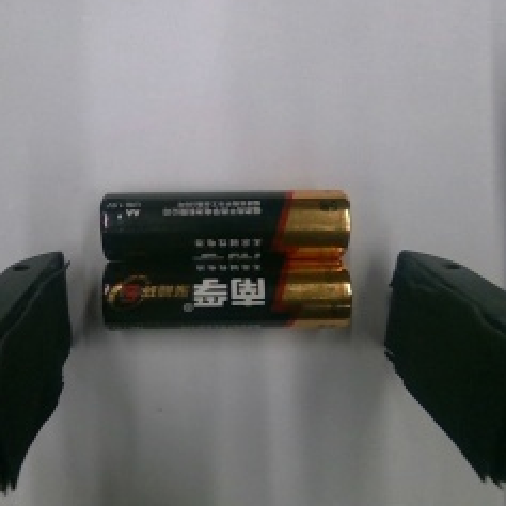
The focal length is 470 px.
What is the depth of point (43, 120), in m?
0.104
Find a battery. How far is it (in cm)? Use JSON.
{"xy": [246, 223], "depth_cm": 9.1}
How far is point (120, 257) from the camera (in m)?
0.094
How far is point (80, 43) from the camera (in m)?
0.104
